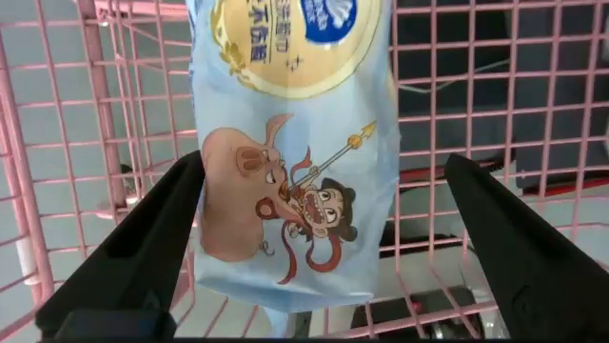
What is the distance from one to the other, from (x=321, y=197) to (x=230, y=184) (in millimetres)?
35

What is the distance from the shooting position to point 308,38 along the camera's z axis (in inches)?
4.31

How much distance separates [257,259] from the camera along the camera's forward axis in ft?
0.405

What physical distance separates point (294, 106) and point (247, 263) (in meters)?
0.063

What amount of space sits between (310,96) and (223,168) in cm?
4.2

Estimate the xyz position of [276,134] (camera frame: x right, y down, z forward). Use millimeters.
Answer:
(-9, -16, 116)

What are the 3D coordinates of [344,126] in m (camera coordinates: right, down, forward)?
(0.016, -0.019, 0.117)

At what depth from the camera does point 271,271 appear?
125 mm

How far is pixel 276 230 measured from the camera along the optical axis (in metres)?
0.123

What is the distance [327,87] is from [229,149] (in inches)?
1.66

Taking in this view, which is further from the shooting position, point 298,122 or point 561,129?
point 561,129

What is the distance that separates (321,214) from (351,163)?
2.3 cm

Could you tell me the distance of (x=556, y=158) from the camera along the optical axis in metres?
0.304

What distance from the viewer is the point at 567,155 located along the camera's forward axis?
30.4 centimetres

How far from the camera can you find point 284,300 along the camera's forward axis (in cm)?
12.9

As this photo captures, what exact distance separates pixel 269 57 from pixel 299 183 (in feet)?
0.153

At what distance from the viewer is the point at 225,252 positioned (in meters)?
0.123

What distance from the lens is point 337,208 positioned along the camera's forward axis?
0.124 metres

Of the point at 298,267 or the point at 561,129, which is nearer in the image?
the point at 298,267

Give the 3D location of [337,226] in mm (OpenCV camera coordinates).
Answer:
(15, 19, 126)

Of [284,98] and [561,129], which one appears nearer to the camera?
[284,98]
